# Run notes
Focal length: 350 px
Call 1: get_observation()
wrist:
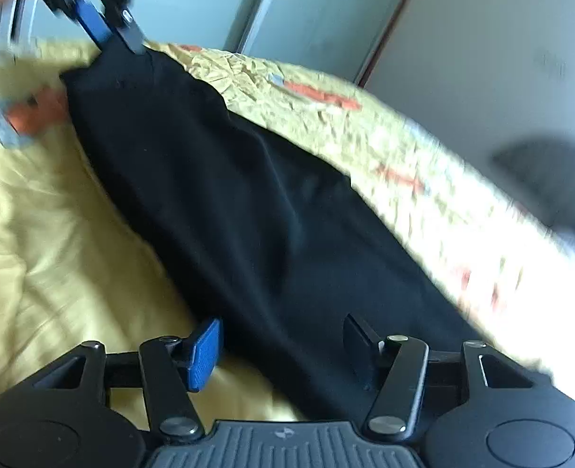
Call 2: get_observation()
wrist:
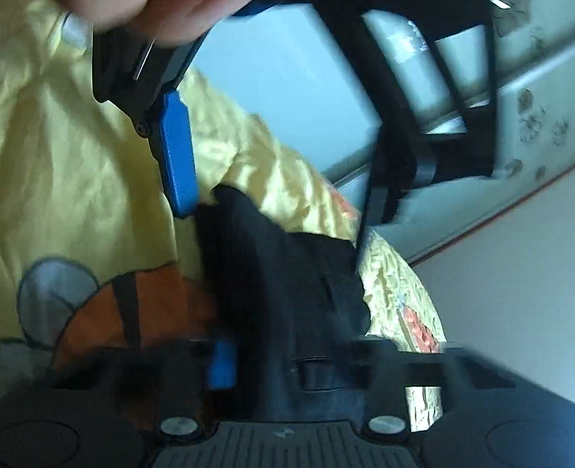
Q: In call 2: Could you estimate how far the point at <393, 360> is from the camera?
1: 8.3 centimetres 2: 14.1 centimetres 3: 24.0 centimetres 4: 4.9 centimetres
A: 1
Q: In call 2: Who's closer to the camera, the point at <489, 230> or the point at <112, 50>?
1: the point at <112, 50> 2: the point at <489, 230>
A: 1
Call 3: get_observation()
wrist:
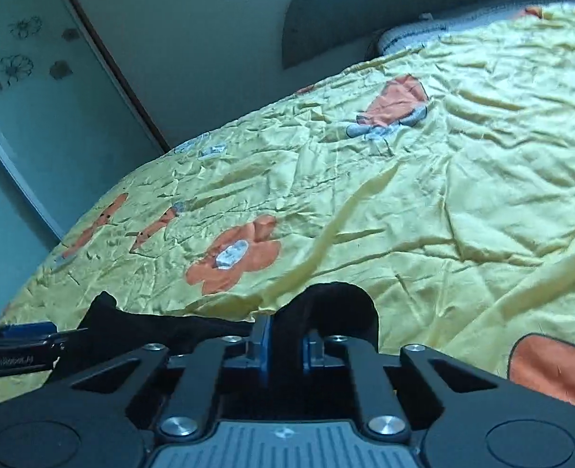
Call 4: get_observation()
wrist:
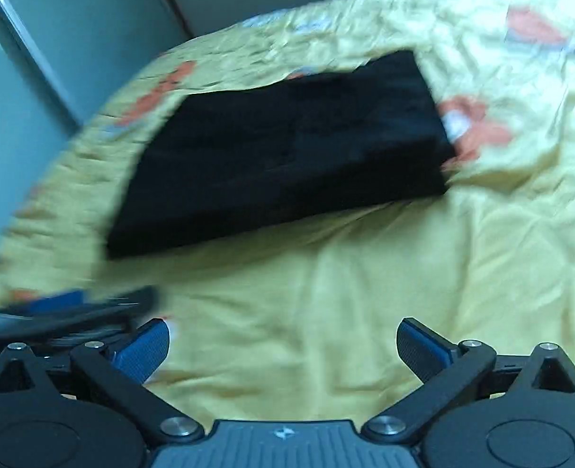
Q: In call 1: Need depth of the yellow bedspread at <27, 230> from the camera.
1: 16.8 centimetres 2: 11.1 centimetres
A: 1
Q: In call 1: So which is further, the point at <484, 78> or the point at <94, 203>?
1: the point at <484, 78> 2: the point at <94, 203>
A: 1
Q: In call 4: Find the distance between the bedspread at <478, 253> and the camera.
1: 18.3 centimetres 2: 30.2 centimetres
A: 1
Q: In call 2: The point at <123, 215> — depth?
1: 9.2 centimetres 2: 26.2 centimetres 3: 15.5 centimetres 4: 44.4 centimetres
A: 3
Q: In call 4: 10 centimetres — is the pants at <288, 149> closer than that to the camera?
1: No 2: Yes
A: 1
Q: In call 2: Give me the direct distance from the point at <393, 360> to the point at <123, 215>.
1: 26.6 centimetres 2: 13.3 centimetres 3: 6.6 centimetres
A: 2
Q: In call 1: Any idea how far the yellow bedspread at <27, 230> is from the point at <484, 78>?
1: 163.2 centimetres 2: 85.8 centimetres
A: 1
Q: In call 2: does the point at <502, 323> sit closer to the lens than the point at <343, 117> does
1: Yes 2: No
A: 2
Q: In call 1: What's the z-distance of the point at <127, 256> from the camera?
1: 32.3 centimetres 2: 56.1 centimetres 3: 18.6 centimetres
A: 3
